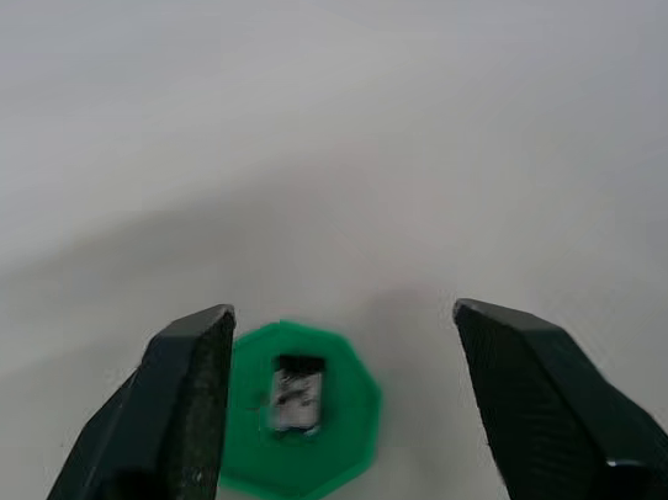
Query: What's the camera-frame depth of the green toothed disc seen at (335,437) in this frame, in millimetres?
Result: 119 mm.
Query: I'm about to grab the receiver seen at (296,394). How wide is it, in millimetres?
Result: 13 mm.
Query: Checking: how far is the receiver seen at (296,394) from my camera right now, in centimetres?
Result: 12.4 cm.
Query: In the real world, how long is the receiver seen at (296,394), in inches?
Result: 0.8 in.
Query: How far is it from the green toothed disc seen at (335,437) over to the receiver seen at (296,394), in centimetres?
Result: 1.4 cm.
